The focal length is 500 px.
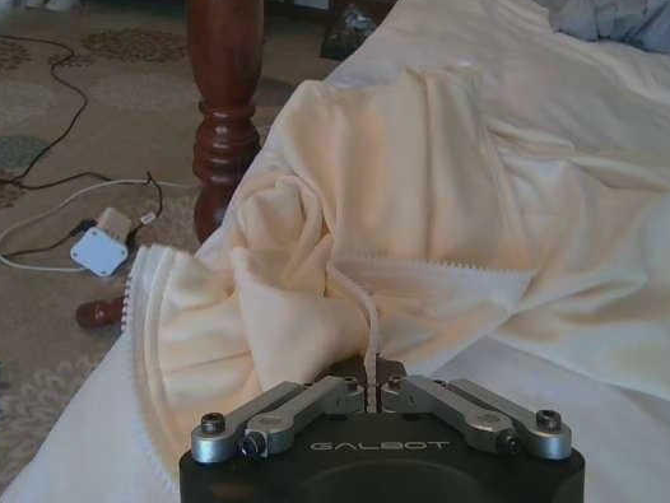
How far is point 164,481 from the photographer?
0.640 feet

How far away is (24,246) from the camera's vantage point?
122.4 cm

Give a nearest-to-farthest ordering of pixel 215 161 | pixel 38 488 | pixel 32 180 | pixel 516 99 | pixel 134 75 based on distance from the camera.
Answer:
pixel 38 488 < pixel 516 99 < pixel 215 161 < pixel 32 180 < pixel 134 75

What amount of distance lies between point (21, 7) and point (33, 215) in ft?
7.376

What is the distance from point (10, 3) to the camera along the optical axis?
291.2 centimetres

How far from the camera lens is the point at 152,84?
2168 mm

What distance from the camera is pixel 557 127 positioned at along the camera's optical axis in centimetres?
54.4

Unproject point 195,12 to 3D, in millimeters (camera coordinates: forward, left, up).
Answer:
(626, 172, 297)

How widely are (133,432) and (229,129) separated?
547 mm

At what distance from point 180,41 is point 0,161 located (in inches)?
56.51

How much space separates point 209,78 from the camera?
2.163ft

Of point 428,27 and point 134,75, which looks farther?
point 134,75

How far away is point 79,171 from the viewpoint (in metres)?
1.528

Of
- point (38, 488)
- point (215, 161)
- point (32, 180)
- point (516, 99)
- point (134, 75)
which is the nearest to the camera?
point (38, 488)

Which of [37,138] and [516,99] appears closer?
[516,99]

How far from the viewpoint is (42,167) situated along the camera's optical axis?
152.4cm

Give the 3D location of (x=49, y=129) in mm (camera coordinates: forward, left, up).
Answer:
(1727, 978, 419)

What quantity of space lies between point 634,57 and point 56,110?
6.047 feet

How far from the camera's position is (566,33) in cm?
94.8

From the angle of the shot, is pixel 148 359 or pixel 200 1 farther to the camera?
pixel 200 1

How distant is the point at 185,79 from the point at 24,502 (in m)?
2.312

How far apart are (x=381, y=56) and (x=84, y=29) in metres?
2.619

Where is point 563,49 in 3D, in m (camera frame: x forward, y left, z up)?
(0.847, -0.388, 0.343)
